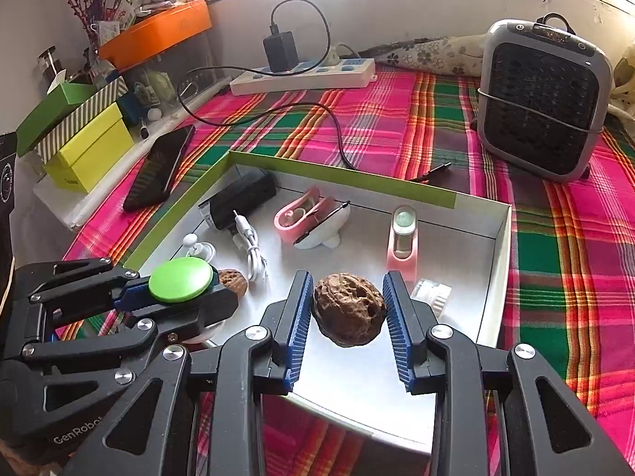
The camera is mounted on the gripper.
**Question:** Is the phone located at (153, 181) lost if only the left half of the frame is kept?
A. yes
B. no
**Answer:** B.

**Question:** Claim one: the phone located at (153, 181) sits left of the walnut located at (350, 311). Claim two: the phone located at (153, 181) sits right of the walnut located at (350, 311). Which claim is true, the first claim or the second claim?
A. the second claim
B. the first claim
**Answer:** B.

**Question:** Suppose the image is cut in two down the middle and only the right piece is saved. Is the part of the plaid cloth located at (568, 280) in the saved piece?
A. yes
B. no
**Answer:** A.

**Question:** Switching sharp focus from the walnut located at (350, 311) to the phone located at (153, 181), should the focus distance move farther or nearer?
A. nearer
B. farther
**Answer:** B.

